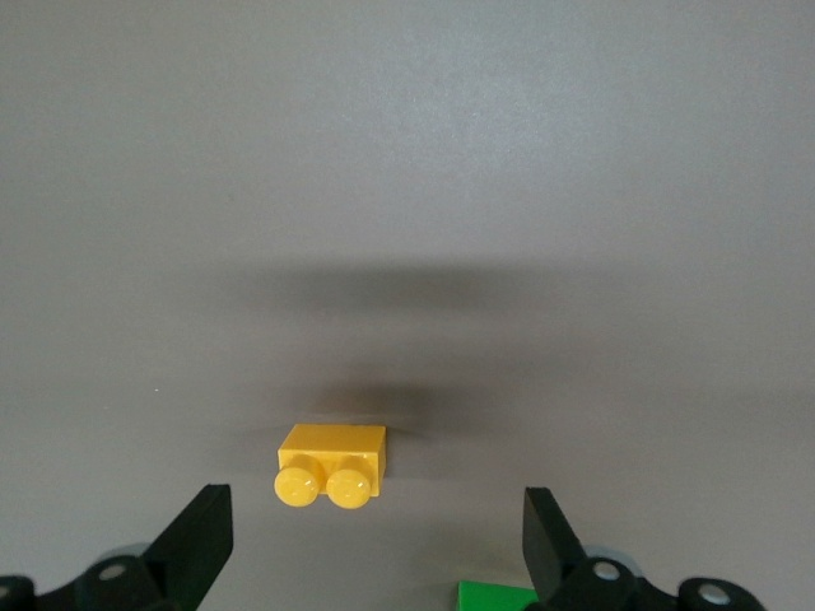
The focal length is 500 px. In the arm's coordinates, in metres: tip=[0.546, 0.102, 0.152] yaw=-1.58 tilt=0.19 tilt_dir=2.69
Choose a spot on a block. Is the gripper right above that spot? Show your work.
Block: at (335, 461)
Where the gripper would land: (414, 344)
Gap right in the image ≈ -0.046 m
Gap up in the image ≈ -0.061 m
Image right, in the arm's axes = (cos(yaw), sin(yaw)) = (cos(-1.58), sin(-1.58)) = (-0.009, -1.000)
Image up, in the arm's axes = (-sin(yaw), cos(yaw)) = (1.000, -0.009)
Move = gap right × image right + gap up × image up = -0.046 × (-0.009, -1.000) + (-0.061) × (1.000, -0.009) = (-0.061, 0.047) m
New position = tip + move = (0.546, 0.102) + (-0.061, 0.047) = (0.485, 0.149) m
Length of the move = √((-0.061)² + 0.047²) = 0.077 m
Lined up (within 0.02 m)? 0.077 ≥ 0.02, so no
